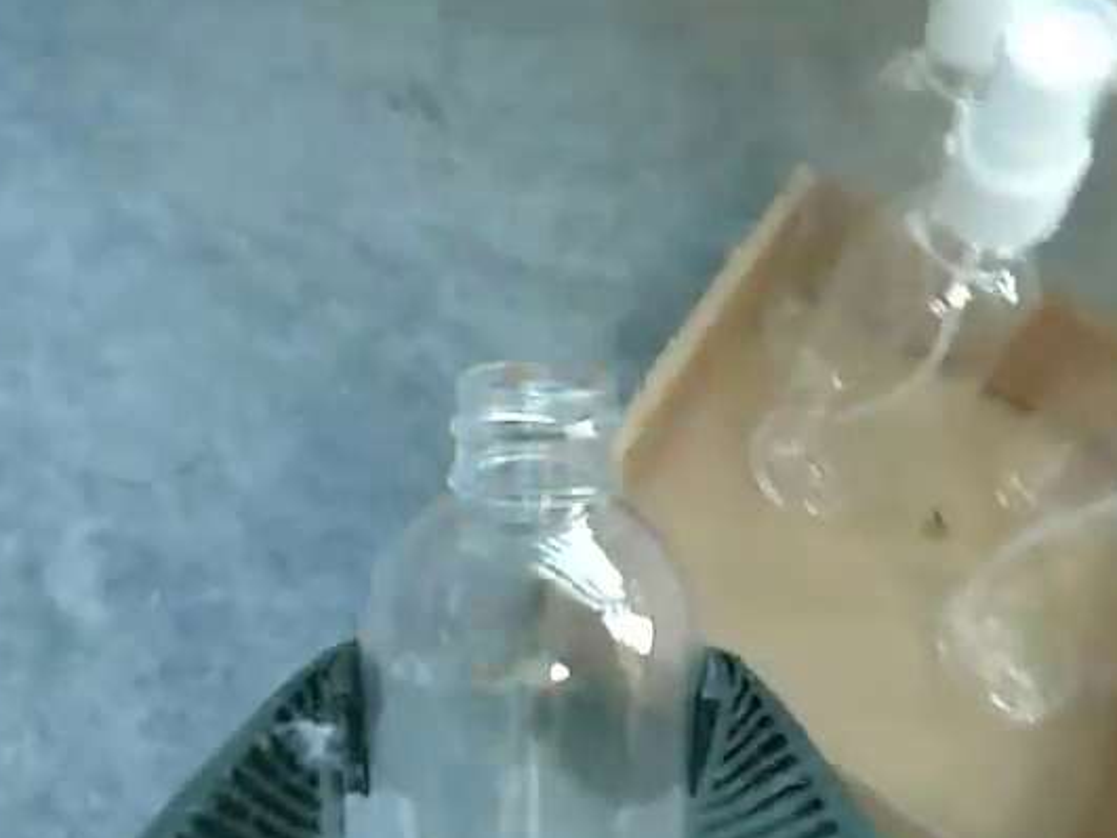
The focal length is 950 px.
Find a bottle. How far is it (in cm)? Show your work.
Pixel: (932, 289)
Endpoints: (877, 214), (1032, 304)
Size in pixels = √((1032 - 877)² + (304 - 214)²) = 179 px
Actual size ≈ 3.7 cm
Distance from the camera = focal length × actual size / size in pixels = 950 × 3.7 / 179 = 19.6 cm
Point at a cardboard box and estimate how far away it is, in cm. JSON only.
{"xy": [1059, 832], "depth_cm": 22.9}
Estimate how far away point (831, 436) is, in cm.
27.8
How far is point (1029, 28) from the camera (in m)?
0.146
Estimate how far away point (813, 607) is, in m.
0.252
